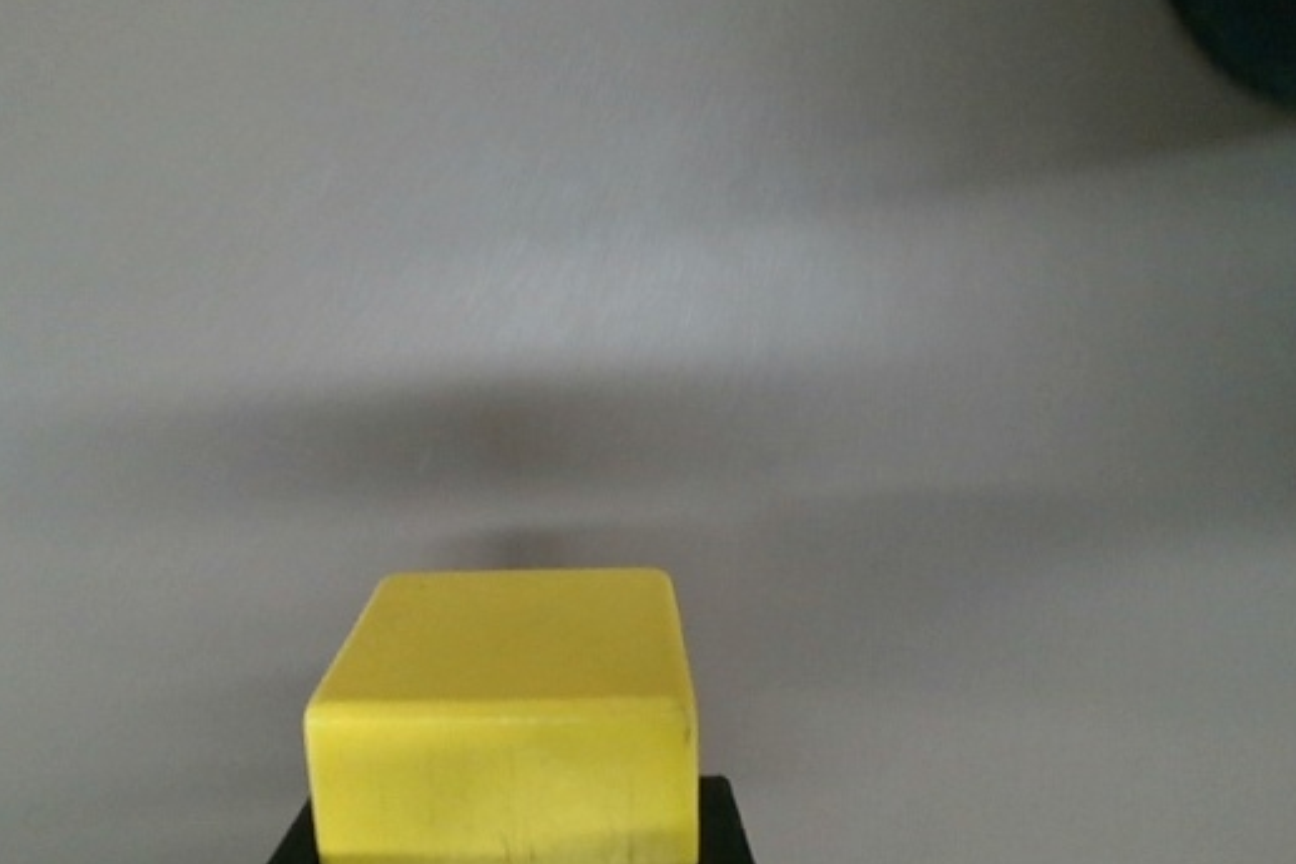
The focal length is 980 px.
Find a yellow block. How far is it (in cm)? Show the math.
Pixel: (506, 717)
Endpoints: (312, 798), (694, 798)
Span in the image = 694 − 312 = 382 px
Actual span ≈ 5.0 cm
Depth = focal length × actual span ÷ span in the image = 980 × 5.0 ÷ 382 = 12.8 cm
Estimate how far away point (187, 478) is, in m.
0.26
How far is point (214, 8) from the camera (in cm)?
24.4
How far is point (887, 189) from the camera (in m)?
0.25
